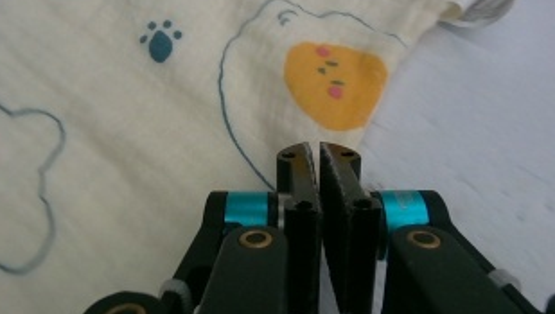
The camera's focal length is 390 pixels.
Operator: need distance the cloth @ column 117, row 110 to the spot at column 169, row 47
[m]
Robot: Roughly 0.030 metres
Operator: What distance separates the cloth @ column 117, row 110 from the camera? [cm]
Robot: Roughly 12.4 centimetres
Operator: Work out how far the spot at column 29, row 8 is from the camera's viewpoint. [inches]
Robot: Roughly 5.6 inches
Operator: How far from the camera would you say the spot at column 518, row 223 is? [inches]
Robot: Roughly 4.5 inches
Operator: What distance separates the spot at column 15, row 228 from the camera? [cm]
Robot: Roughly 10.6 centimetres
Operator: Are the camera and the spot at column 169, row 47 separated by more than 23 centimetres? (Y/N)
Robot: N
